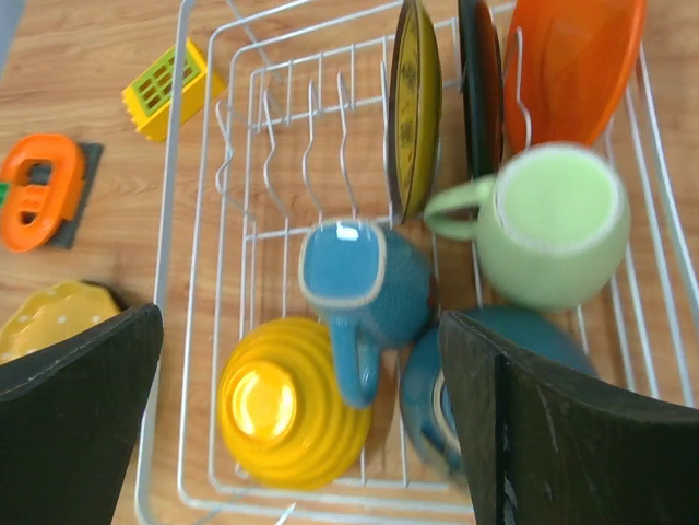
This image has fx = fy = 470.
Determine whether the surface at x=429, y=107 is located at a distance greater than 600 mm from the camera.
no
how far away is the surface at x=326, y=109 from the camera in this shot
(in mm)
440 mm
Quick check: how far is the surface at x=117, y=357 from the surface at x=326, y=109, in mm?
370 mm
